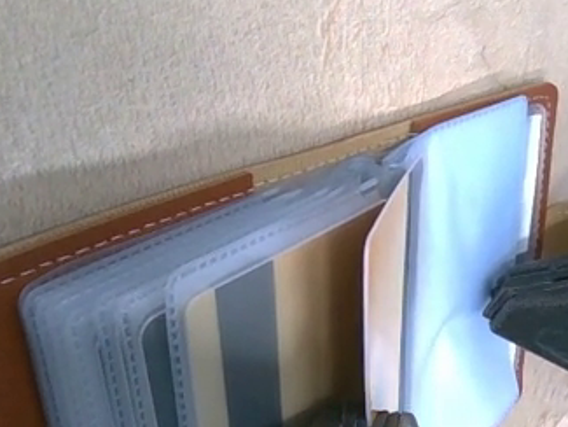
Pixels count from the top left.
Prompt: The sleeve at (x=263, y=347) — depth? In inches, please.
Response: Roughly 5.0 inches.

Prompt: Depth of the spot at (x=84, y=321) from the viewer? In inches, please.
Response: Roughly 4.3 inches.

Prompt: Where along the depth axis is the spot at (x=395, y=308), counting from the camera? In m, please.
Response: Roughly 0.159 meters.

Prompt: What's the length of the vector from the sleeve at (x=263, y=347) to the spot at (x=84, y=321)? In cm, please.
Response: Roughly 3.0 centimeters.

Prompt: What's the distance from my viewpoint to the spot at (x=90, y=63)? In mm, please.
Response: Roughly 119 millimeters.

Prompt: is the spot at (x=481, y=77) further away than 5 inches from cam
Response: Yes.

